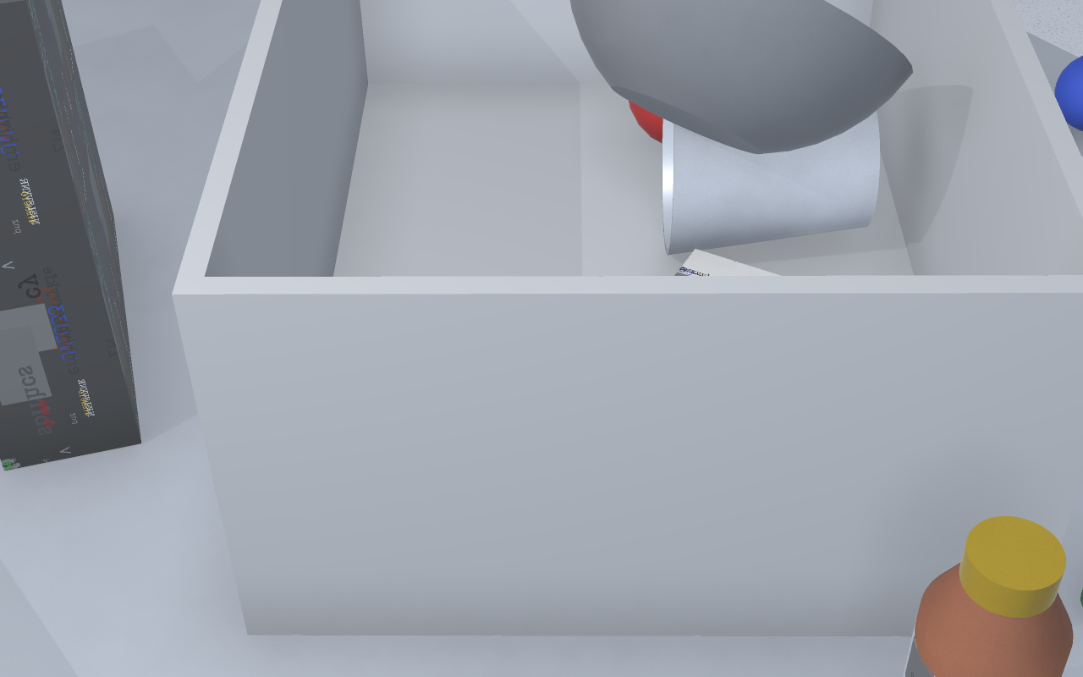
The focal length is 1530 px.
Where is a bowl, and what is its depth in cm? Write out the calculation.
Position in the image: (744, 66)
Edge pixels: (603, 77), (909, 77)
Apparent size = 909 − 603 = 306 px
Actual size ≈ 12.4 cm
Depth = focal length × actual size / apparent size = 1530 × 12.4 / 306 = 62.0 cm
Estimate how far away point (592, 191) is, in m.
0.798
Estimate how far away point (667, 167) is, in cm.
78.1
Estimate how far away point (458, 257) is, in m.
0.758
